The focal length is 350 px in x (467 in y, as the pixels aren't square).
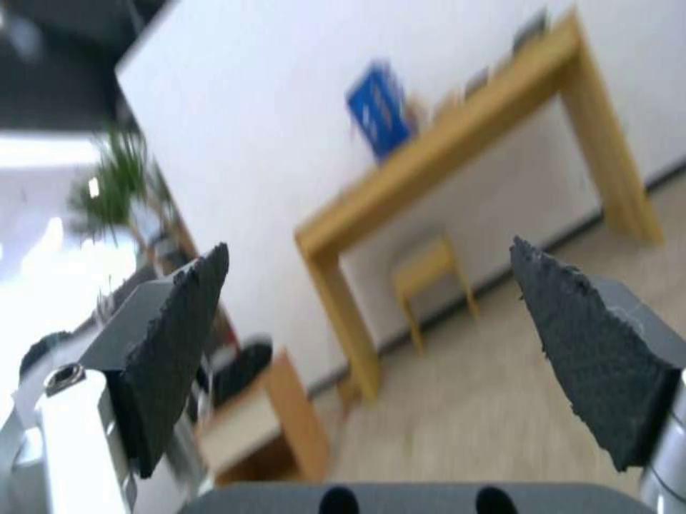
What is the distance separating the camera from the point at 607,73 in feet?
5.420

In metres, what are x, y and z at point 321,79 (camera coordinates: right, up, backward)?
(-0.128, 0.771, -1.992)

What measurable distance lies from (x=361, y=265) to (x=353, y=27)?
1.010m

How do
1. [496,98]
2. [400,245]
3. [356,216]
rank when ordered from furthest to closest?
1. [400,245]
2. [356,216]
3. [496,98]

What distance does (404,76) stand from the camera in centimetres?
188.4

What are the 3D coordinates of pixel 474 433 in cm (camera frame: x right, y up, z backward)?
(44.7, -45.3, -119.6)

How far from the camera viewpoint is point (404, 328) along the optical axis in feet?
6.968

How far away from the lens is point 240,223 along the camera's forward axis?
90.12 inches

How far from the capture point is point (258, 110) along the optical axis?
211.8 centimetres

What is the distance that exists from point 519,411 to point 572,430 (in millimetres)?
185

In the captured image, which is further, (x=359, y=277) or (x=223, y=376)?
(x=359, y=277)

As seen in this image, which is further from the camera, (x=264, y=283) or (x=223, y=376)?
(x=264, y=283)

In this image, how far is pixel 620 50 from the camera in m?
1.626

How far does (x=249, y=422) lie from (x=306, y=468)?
28.5 centimetres

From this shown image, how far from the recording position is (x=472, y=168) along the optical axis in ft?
6.145

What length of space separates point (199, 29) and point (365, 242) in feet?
4.612

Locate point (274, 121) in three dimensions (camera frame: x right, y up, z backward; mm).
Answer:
(-425, 626, -2105)

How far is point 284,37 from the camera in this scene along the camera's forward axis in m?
1.997

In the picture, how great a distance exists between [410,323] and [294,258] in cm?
79.2

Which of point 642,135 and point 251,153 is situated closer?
point 642,135

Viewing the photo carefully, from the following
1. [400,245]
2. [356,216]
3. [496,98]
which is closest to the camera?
[496,98]

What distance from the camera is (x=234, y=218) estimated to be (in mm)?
2293

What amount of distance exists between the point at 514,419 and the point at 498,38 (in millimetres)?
1388
